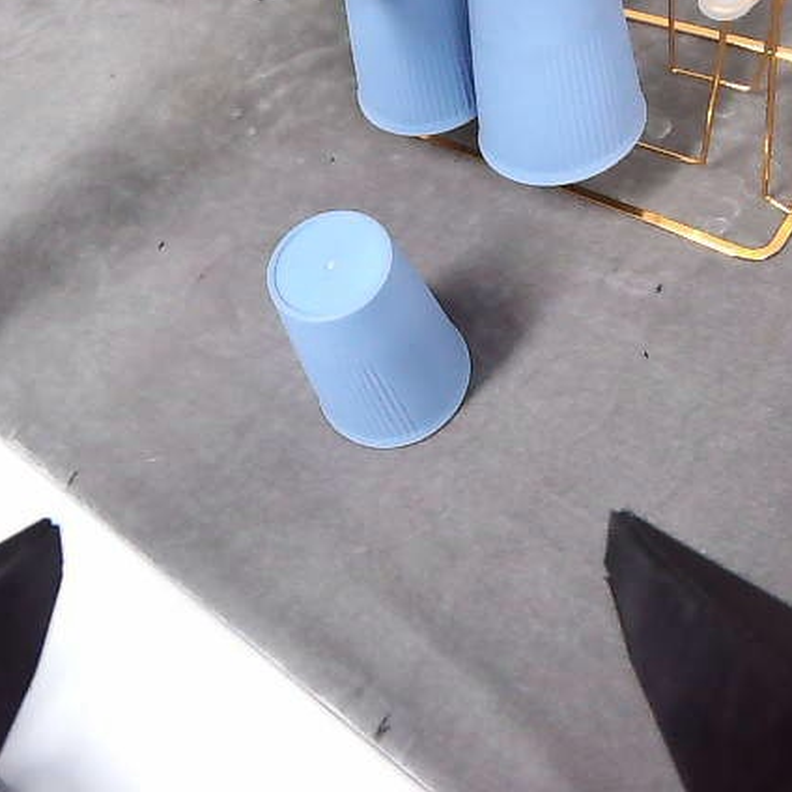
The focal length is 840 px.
- would 60 cm of forward travel leave the gripper short of the blue cup at (x=383, y=357)
- No.
- How much lateral travel brings the tool tip in line with the blue cup at (x=383, y=357)?
- Right by 2.1 cm.
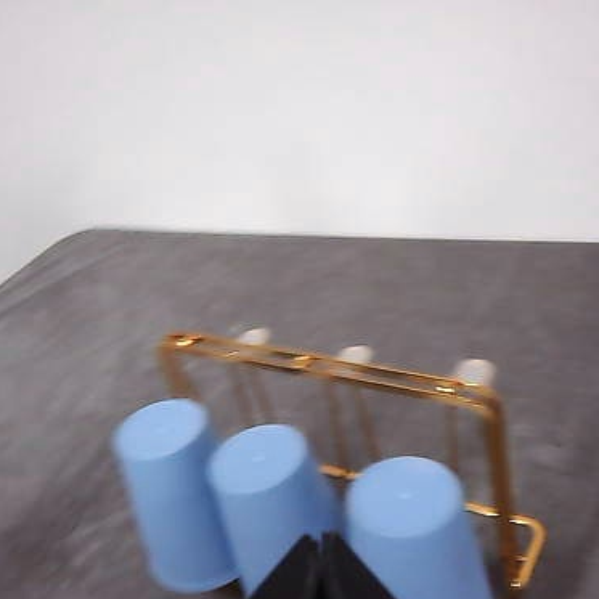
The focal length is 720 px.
- would 50 cm of forward travel leave the gripper short of the blue cup at (x=408, y=529)
- No.
- How much lateral travel brings the tool tip in line with the blue cup at (x=408, y=529)?
- Right by 4.3 cm.
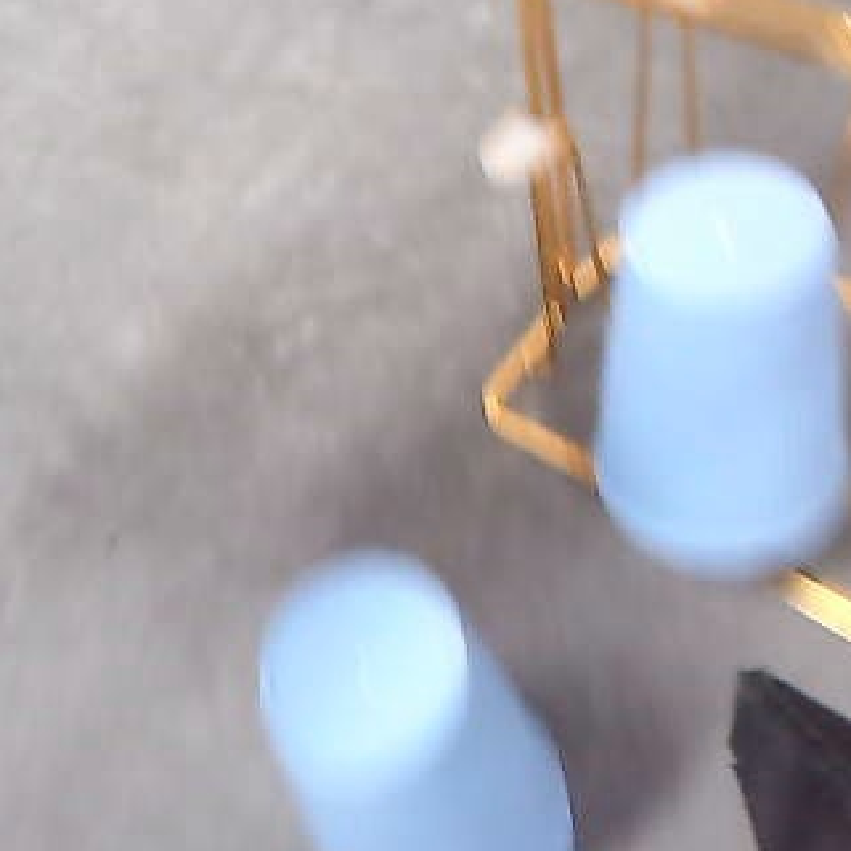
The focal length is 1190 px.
- would 30 cm of forward travel leave the gripper short of the blue cup at (x=722, y=438)
- No.
- How much lateral travel brings the tool tip in line with the blue cup at (x=722, y=438)?
- Right by 11.5 cm.
